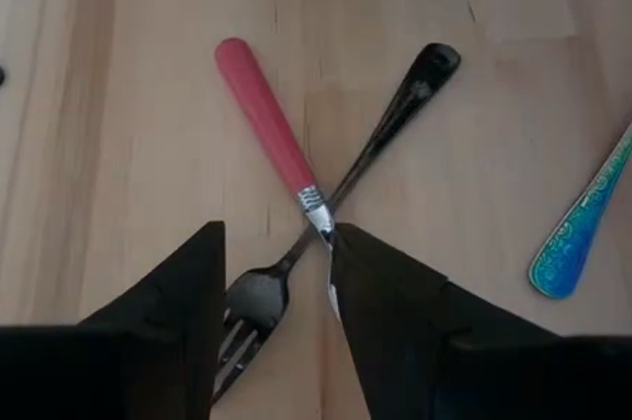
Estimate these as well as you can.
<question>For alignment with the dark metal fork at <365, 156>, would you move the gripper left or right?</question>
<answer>right</answer>
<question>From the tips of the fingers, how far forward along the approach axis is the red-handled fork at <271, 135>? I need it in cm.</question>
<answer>about 12.4cm</answer>
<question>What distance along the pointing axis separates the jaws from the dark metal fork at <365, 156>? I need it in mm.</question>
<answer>about 112mm</answer>
